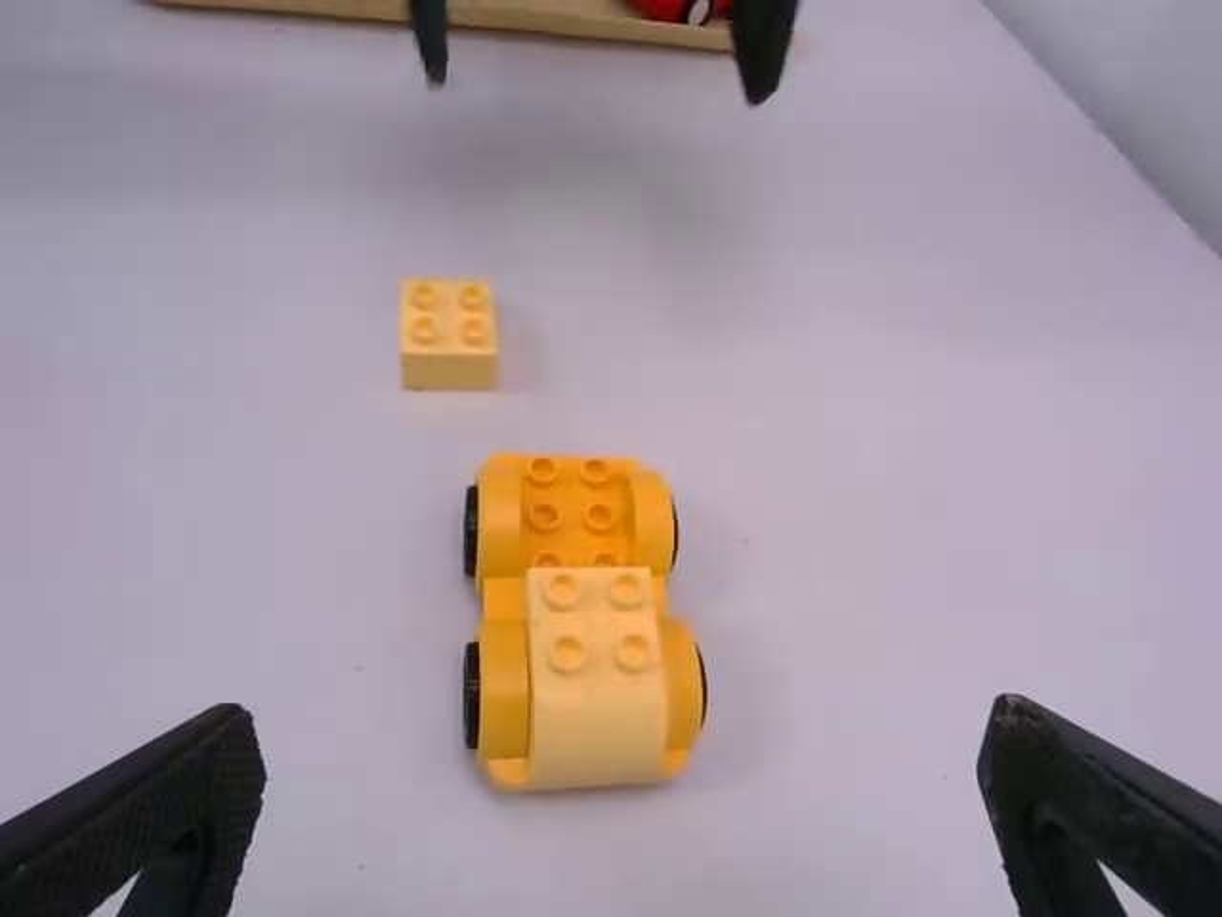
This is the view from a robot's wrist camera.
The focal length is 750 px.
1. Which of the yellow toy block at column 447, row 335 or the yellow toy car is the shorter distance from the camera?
the yellow toy car
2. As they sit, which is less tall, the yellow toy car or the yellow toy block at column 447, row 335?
the yellow toy block
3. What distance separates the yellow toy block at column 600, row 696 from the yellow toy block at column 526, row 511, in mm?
62 mm
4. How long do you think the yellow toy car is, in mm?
91 mm
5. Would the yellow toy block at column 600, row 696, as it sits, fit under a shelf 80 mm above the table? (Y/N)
Y
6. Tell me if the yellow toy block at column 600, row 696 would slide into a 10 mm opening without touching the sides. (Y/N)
N
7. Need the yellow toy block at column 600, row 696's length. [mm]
51 mm
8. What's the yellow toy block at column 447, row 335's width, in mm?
32 mm
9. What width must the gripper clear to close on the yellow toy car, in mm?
51 mm
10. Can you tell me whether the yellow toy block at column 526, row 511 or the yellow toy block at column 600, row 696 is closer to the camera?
the yellow toy block at column 600, row 696
